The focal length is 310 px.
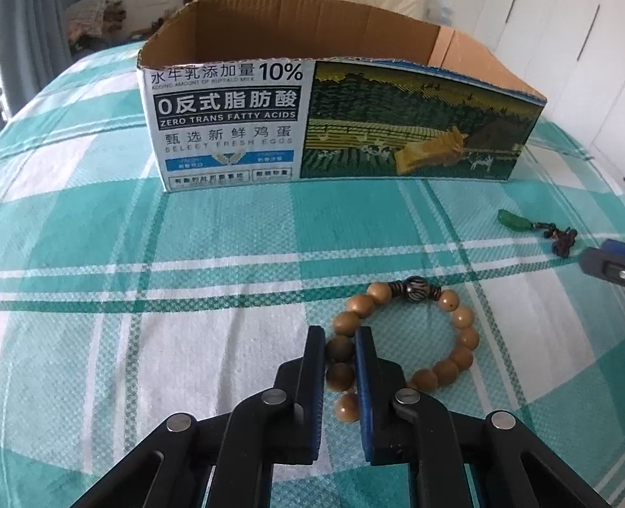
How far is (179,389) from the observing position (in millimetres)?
107

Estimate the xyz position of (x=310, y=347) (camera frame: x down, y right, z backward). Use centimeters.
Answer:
(3.2, -0.1, -10.4)

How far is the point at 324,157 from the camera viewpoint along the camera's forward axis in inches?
7.09

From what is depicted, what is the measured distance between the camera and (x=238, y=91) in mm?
135

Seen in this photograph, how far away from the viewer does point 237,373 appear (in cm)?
11.5

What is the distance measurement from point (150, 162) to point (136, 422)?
16.6 cm

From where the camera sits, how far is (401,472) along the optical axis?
0.306 ft

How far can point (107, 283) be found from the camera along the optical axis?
131 mm

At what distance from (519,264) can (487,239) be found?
1.09 inches

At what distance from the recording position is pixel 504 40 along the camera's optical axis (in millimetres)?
1681

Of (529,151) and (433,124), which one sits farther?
(529,151)

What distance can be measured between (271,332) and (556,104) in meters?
2.307

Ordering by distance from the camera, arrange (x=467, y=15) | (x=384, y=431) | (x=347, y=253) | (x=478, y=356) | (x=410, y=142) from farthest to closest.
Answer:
(x=467, y=15) > (x=410, y=142) > (x=347, y=253) > (x=478, y=356) > (x=384, y=431)

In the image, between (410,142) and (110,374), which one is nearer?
(110,374)

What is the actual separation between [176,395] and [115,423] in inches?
1.23

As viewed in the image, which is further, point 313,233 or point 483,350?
point 313,233

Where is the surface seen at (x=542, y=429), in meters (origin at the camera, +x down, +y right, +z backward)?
(0.086, 0.109, -0.102)

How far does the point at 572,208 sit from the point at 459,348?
23.1 cm

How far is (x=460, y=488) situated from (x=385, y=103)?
171 millimetres

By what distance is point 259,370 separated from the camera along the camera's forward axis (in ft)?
0.383

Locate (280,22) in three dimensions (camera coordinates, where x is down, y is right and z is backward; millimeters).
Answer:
(-236, -38, -254)

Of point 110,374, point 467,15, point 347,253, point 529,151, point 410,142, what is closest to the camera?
point 110,374

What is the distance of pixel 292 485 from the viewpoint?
89 mm
